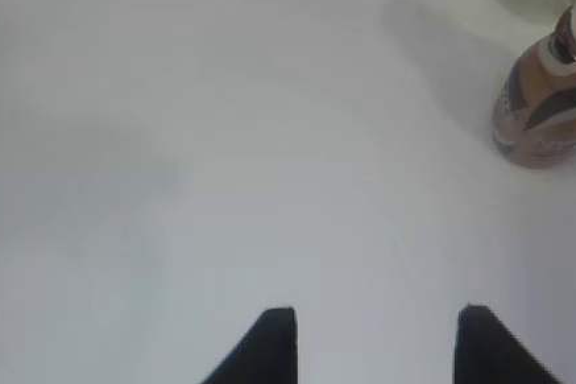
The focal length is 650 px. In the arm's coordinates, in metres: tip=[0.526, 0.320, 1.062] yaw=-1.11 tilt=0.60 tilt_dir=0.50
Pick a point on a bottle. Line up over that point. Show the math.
Bottle: pixel (556, 99)
Going straight down, the gripper lands at: (378, 341)
Error right in the image ~ 0.087 m
Error up in the image ~ 0.119 m
Image right, in the arm's axes = (cos(yaw), sin(yaw)) = (cos(-1.11), sin(-1.11)) = (0.445, -0.896)
Image up, in the arm's axes = (-sin(yaw), cos(yaw)) = (0.896, 0.445)
Move = error right * image right + error up * image up = 0.087 * (0.445, -0.896) + 0.119 * (0.896, 0.445) = (0.145, -0.025) m
Target = tip + move = (0.526, 0.320) + (0.145, -0.025) = (0.671, 0.295) m
Length of the move = sqrt(0.145**2 + (-0.025)**2) = 0.147 m
Lined up already (within 0.02 m)? 0.147 >= 0.02, so no
